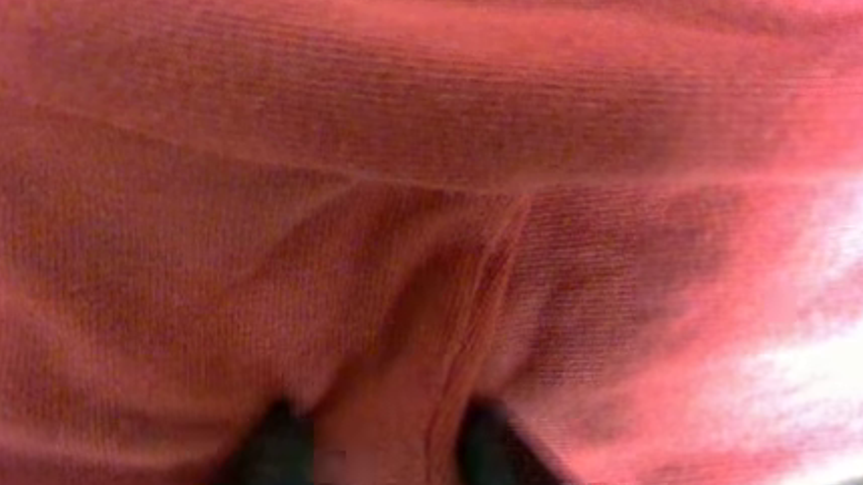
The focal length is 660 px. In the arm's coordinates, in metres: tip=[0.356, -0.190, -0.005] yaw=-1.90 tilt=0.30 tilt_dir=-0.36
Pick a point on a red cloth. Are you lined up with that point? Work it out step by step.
Red cloth: at (300, 51)
Spot straight below the gripper: (377, 430)
Gap right in the picture ≈ -0.009 m
Gap up in the picture ≈ 0.054 m
Picture right, in the arm's axes = (cos(yaw), sin(yaw)) = (cos(-1.90), sin(-1.90)) = (-0.323, -0.946)
Picture up, in the arm's axes = (-sin(yaw), cos(yaw)) = (0.946, -0.323)
Move = gap right × picture right + gap up × picture up = -0.009 × (-0.323, -0.946) + 0.054 × (0.946, -0.323) = (0.054, -0.009) m
Goal = tip + move = (0.356, -0.190) + (0.054, -0.009) = (0.410, -0.199) m
Length of the move = √(0.054² + (-0.009)²) = 0.055 m
Lined up (within 0.02 m)? 0.055 ≥ 0.02, so no
